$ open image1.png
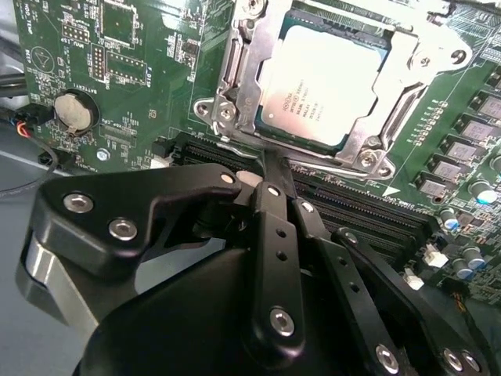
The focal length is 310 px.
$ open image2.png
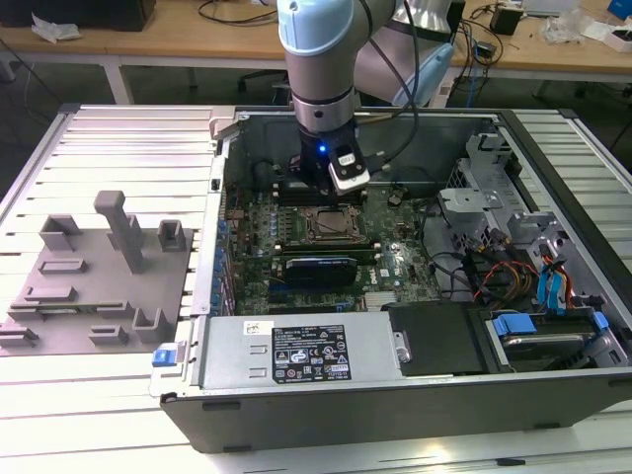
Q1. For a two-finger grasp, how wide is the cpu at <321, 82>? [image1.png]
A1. 47 mm

